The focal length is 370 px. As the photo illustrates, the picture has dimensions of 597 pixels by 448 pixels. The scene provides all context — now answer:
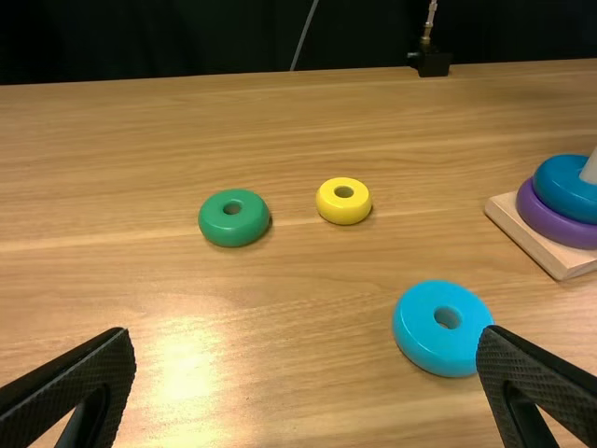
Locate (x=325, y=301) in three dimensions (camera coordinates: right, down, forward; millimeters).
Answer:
(16, 55, 254)

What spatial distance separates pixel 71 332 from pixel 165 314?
0.06 metres

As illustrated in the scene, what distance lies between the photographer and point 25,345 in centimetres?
22.9

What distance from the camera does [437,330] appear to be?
0.21 metres

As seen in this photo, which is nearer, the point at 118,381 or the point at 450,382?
the point at 118,381

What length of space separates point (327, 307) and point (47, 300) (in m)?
0.20

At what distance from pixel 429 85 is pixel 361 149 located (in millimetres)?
219

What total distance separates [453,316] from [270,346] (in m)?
0.12

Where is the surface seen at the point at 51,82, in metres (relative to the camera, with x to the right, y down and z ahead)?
(-0.390, -0.218, 0.564)

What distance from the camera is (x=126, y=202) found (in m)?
0.34

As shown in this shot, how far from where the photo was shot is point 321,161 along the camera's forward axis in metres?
0.39

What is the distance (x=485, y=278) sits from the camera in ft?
0.88

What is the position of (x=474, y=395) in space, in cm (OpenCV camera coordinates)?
(9.8, 9.9, 20.6)

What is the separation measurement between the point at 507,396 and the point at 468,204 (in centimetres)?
28.9

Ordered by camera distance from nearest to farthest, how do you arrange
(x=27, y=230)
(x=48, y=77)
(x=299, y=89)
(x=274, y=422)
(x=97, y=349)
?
(x=97, y=349), (x=274, y=422), (x=27, y=230), (x=299, y=89), (x=48, y=77)

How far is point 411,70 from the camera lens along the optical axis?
0.58 m

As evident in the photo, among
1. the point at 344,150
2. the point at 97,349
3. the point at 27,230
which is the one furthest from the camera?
the point at 344,150

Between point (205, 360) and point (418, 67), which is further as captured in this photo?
point (418, 67)

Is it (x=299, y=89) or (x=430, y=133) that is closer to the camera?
(x=430, y=133)

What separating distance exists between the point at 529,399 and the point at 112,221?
32.6 centimetres

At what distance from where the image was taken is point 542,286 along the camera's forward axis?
26.3cm

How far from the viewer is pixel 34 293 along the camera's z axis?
25.9 centimetres

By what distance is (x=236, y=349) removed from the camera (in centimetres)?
22.7
